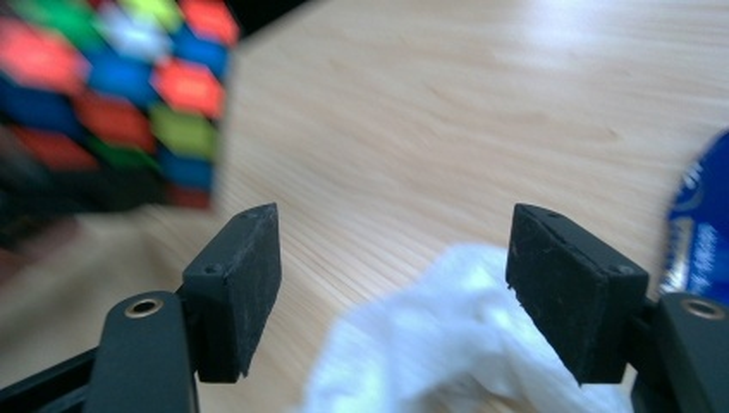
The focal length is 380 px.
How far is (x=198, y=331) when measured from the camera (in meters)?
0.065

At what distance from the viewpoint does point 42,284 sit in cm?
25.8

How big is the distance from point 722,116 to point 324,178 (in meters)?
0.230

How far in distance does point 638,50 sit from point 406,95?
163 mm

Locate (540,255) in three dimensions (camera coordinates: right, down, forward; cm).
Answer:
(4.1, 1.1, 8.6)

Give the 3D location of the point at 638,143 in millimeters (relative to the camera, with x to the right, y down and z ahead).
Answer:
(152, -35, 205)

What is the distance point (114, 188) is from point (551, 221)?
12.6cm

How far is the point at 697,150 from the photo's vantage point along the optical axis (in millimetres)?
191

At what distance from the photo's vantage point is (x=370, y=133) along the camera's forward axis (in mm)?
274

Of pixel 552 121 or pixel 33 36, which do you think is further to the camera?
pixel 552 121

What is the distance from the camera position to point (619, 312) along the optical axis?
2.63 inches

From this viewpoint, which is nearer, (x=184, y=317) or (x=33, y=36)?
(x=184, y=317)

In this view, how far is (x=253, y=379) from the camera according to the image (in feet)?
0.564

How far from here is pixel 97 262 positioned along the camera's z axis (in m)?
0.259

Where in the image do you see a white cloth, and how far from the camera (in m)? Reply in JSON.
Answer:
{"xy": [447, 343], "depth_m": 0.159}

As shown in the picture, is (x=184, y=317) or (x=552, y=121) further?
(x=552, y=121)

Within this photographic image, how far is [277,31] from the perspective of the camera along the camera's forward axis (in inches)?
18.32

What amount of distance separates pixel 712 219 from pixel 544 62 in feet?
0.565
